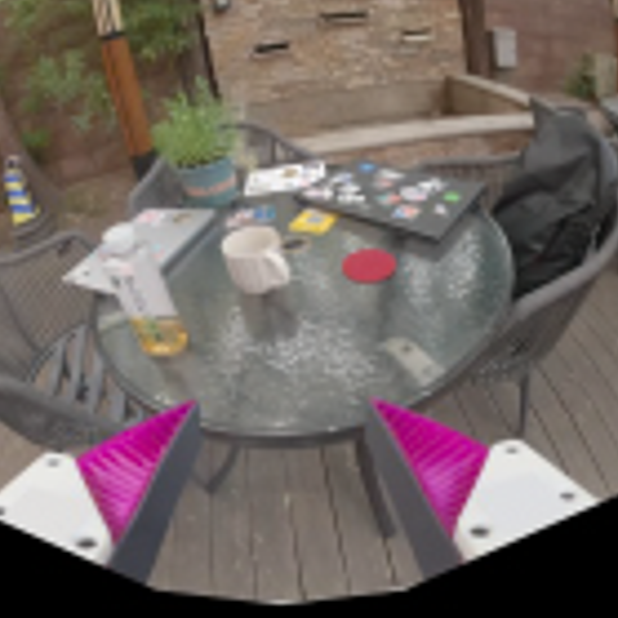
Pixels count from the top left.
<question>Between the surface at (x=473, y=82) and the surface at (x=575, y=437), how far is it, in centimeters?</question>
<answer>As the crow flies, the surface at (x=575, y=437) to the surface at (x=473, y=82) is 329.6 centimeters.</answer>
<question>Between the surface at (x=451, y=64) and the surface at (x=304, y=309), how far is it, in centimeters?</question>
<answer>As the crow flies, the surface at (x=304, y=309) to the surface at (x=451, y=64) is 401.6 centimeters.</answer>
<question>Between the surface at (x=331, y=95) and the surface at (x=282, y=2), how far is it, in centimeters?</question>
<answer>As the crow flies, the surface at (x=282, y=2) to the surface at (x=331, y=95) is 106.5 centimeters.</answer>
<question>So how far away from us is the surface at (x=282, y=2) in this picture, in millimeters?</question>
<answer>Looking through the camera, the surface at (x=282, y=2) is about 2715 millimeters away.</answer>
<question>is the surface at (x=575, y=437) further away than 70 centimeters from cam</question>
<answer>Yes.</answer>
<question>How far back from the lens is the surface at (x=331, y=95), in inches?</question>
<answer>From the viewpoint of this photo, the surface at (x=331, y=95) is 133.5 inches away.</answer>
